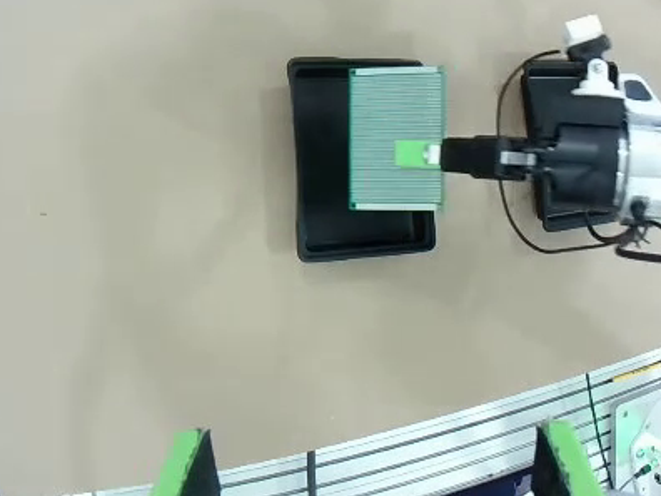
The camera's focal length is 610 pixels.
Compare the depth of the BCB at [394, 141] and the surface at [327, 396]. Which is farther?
The surface at [327, 396]

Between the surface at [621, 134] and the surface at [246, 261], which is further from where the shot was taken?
The surface at [246, 261]

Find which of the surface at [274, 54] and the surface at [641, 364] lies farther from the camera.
The surface at [641, 364]

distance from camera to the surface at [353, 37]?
Roughly 580 mm

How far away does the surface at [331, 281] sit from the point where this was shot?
Roughly 590 mm

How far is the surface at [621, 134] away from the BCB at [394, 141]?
Roughly 181 mm

